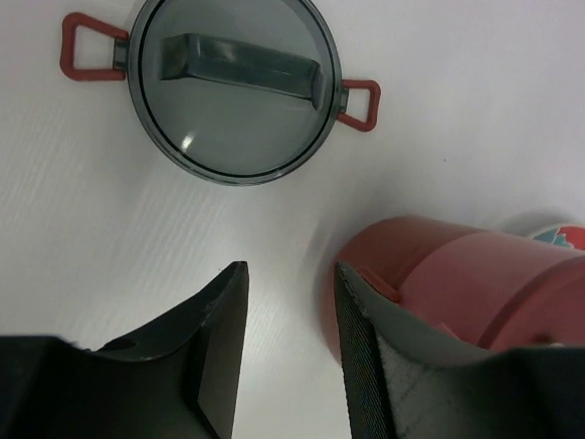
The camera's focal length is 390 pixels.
- Please determine how far apart the surface at x=385, y=345 and the surface at x=492, y=229 are. In centimeters, please.
- 34.2 cm.
- So how far away from us is the surface at x=342, y=336 in this picture? In centimeters, please.
- 12.4 cm.
- For this image, determine the depth of the surface at x=370, y=391. In centimeters, please.
- 8.0 cm.
- Which is at a greater distance from the camera, the surface at x=6, y=91 or the surface at x=492, y=229?
- The surface at x=492, y=229.
- Identify whichever of the surface at x=385, y=345 and the surface at x=483, y=316 lies farther from the camera.
- The surface at x=483, y=316.
